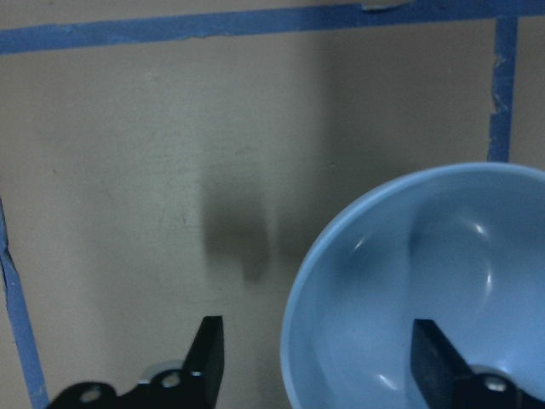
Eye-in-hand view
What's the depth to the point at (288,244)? 196 mm.
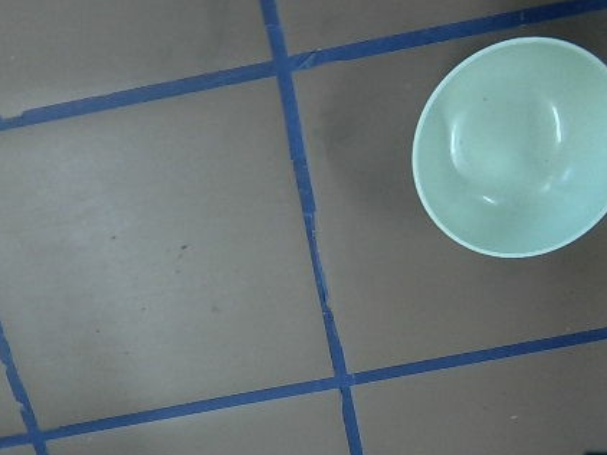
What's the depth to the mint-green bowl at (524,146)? 450 mm.
